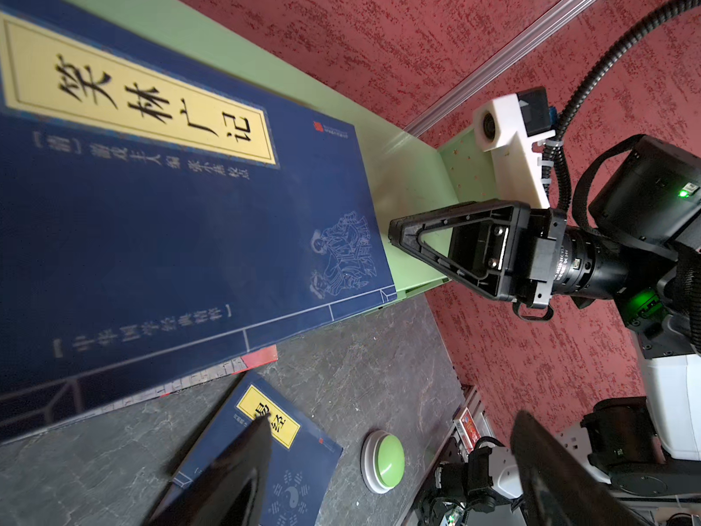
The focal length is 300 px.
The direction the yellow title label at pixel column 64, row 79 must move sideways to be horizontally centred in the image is right.
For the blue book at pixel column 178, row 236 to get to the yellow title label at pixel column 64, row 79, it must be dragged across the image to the left.
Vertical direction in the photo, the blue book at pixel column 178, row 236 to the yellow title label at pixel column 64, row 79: up.
